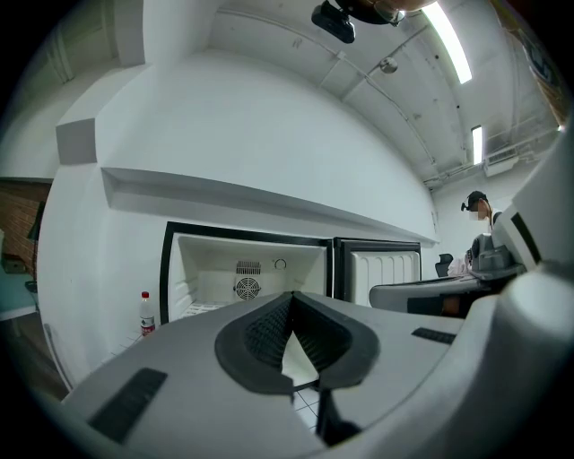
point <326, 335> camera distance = 3 inches
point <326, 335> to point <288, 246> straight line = 10 inches
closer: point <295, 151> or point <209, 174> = point <209, 174>
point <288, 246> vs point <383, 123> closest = point <288, 246>
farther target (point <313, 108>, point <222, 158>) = point <313, 108>
